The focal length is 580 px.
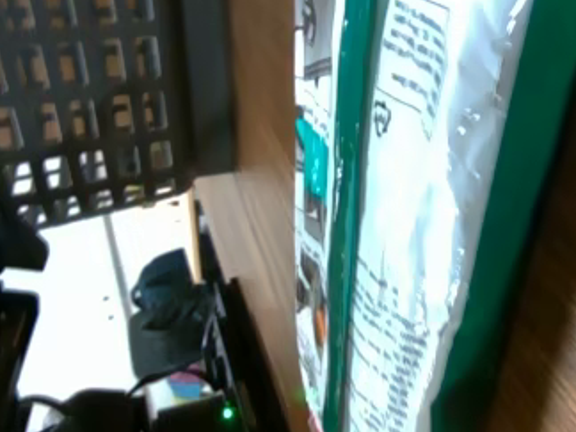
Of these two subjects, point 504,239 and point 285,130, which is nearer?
point 504,239

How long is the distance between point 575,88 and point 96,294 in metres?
3.017

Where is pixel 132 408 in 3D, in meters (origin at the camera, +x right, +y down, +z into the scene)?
(-0.111, 0.140, 0.429)

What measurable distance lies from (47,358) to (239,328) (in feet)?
8.889

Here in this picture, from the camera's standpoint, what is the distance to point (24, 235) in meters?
0.333

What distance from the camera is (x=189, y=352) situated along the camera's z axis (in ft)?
7.659

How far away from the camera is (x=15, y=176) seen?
1.308 feet

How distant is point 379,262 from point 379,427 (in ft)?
0.171

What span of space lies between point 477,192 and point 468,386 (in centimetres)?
5.3

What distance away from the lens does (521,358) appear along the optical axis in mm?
120

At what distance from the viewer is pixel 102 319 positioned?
9.783ft

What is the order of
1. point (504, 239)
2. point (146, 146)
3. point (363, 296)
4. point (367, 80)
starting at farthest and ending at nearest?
point (146, 146) → point (363, 296) → point (367, 80) → point (504, 239)

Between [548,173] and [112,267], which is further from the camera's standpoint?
[112,267]

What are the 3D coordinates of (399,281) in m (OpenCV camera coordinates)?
(0.026, 0.015, 0.132)

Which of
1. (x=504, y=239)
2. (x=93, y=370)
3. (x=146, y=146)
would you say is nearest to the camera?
(x=504, y=239)

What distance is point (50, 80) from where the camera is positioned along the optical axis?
379 mm

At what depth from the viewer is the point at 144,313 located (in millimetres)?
2498

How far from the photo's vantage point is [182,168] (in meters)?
0.439

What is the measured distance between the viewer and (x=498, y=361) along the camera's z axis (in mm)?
129

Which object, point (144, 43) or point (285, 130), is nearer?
point (285, 130)

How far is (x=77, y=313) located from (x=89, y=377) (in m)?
0.369

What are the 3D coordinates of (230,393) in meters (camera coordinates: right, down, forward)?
(-0.043, 0.136, 0.445)

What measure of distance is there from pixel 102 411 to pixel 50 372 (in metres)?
2.783
